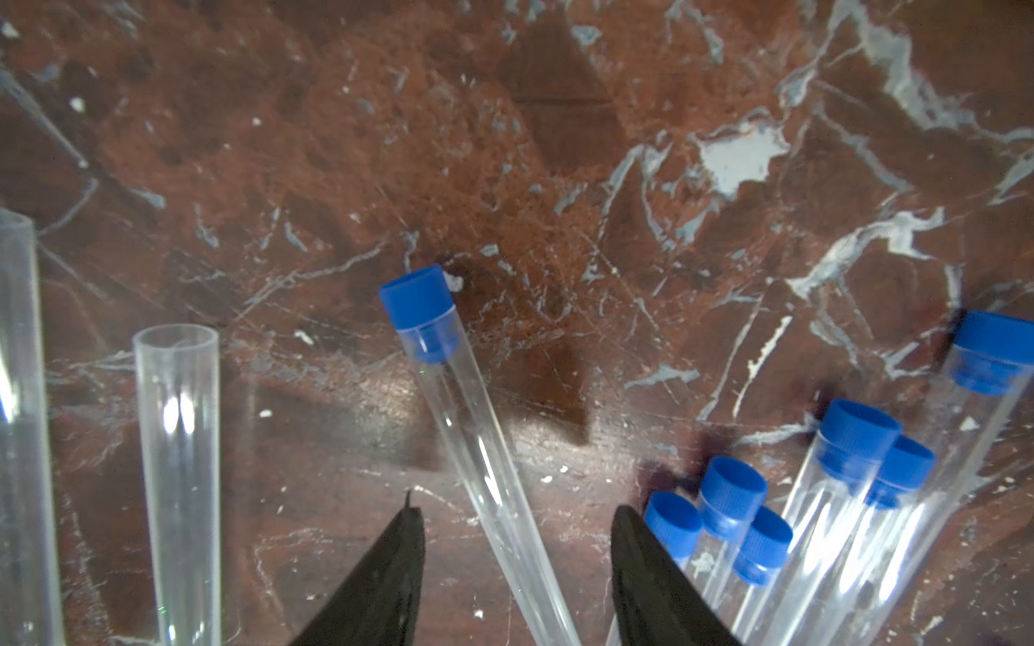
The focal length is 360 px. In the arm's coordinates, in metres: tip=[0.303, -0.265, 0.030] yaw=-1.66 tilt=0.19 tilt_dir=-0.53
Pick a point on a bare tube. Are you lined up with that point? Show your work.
Bare tube: at (177, 351)
Going straight down, the gripper lands at: (510, 476)
Error right in the picture: about -0.086 m
Error up in the picture: about 0.042 m
Picture right, in the arm's axes = (cos(yaw), sin(yaw)) = (cos(-1.66), sin(-1.66)) = (-0.089, -0.996)
Picture up, in the arm's axes = (-sin(yaw), cos(yaw)) = (0.996, -0.089)
Move = error right * picture right + error up * picture up = -0.086 * (-0.089, -0.996) + 0.042 * (0.996, -0.089) = (0.049, 0.082) m
Goal = tip + move = (0.303, -0.265) + (0.049, 0.082) = (0.352, -0.183) m
Distance to move = sqrt(0.049^2 + 0.082^2) = 0.096 m
Lined up (within 0.02 m)? 0.096 >= 0.02, so no
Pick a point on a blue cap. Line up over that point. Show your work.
Blue cap: at (673, 517)
Going straight down, the gripper lands at: (510, 476)
Error right in the picture: about 0.048 m
Error up in the picture: about -0.009 m
Picture right, in the arm's axes = (cos(yaw), sin(yaw)) = (cos(-1.66), sin(-1.66)) = (-0.089, -0.996)
Picture up, in the arm's axes = (-sin(yaw), cos(yaw)) = (0.996, -0.089)
Move = error right * picture right + error up * picture up = 0.048 * (-0.089, -0.996) + (-0.009) * (0.996, -0.089) = (-0.013, -0.047) m
Goal = tip + move = (0.303, -0.265) + (-0.013, -0.047) = (0.290, -0.312) m
Distance to move = sqrt((-0.013)^2 + (-0.047)^2) = 0.049 m
Lined up to begin with (within 0.02 m)? 0.049 >= 0.02, so no
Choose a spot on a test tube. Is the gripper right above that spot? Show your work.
Test tube: at (414, 297)
Going straight down, the gripper lands at: (510, 476)
Error right in the picture: about -0.022 m
Error up in the picture: about 0.057 m
Picture right, in the arm's axes = (cos(yaw), sin(yaw)) = (cos(-1.66), sin(-1.66)) = (-0.089, -0.996)
Picture up, in the arm's axes = (-sin(yaw), cos(yaw)) = (0.996, -0.089)
Move = error right * picture right + error up * picture up = -0.022 * (-0.089, -0.996) + 0.057 * (0.996, -0.089) = (0.059, 0.017) m
Goal = tip + move = (0.303, -0.265) + (0.059, 0.017) = (0.362, -0.248) m
Distance to move = sqrt(0.059^2 + 0.017^2) = 0.061 m
Lined up (within 0.02 m)? 0.061 >= 0.02, so no
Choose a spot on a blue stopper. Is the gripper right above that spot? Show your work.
Blue stopper: at (770, 534)
Going straight down, the gripper lands at: (510, 476)
Error right in the picture: about 0.079 m
Error up in the picture: about -0.016 m
Picture right, in the arm's axes = (cos(yaw), sin(yaw)) = (cos(-1.66), sin(-1.66)) = (-0.089, -0.996)
Picture up, in the arm's axes = (-sin(yaw), cos(yaw)) = (0.996, -0.089)
Move = error right * picture right + error up * picture up = 0.079 * (-0.089, -0.996) + (-0.016) * (0.996, -0.089) = (-0.023, -0.077) m
Goal = tip + move = (0.303, -0.265) + (-0.023, -0.077) = (0.280, -0.342) m
Distance to move = sqrt((-0.023)^2 + (-0.077)^2) = 0.080 m
Lined up (within 0.02 m)? 0.080 >= 0.02, so no
